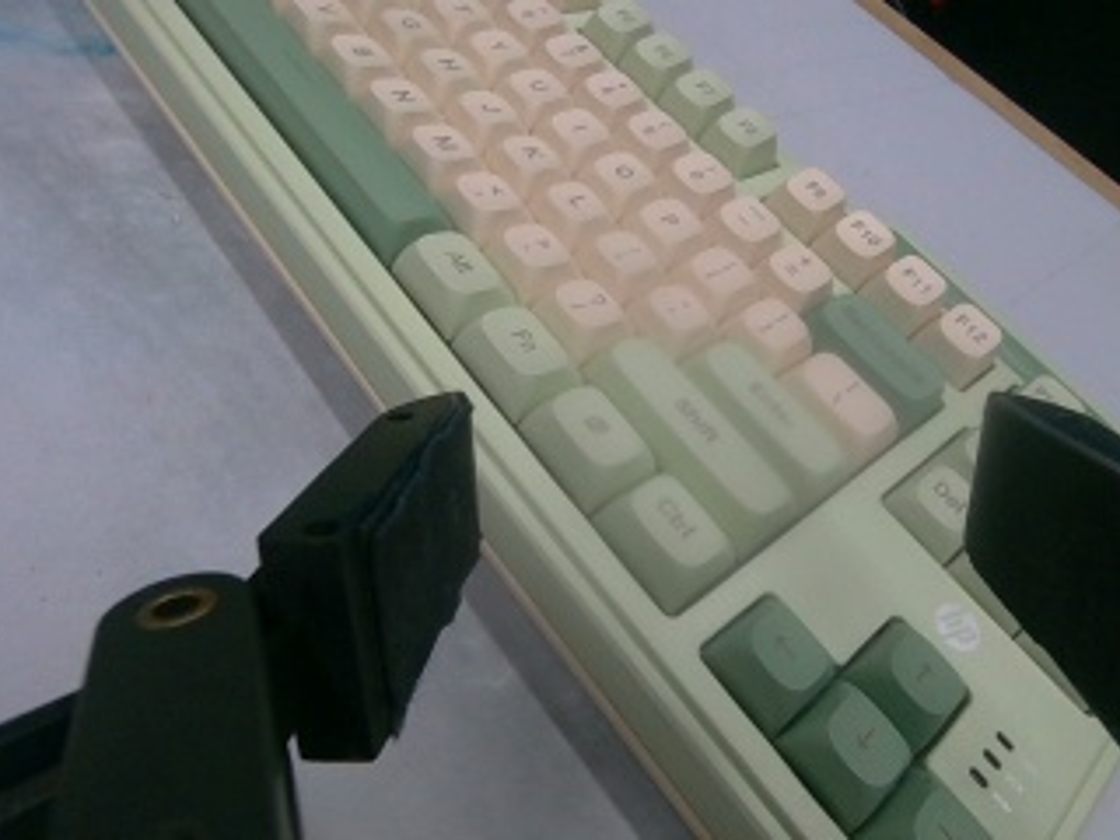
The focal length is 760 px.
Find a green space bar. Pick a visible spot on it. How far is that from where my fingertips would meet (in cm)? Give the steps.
Where the fingertips would meet: pixel (723, 464), depth ≈ 11.2 cm
Green space bar: pixel (379, 194), depth ≈ 16.3 cm
Forward = object depth - fingertip depth = 16.3 - 11.2 = 5.1 cm
Right of the fingertips ≈ -7.0 cm
Down from the fingertips ≈ -5.5 cm
Distance = √(forward² + right² + down²) = √(5.1² + (-7.0)² + (-5.5)²) = 10.3 cm
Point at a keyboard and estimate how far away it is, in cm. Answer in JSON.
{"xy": [554, 236], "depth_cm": 17.2}
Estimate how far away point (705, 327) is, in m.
0.170
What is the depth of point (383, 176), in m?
0.167
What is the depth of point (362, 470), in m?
0.077
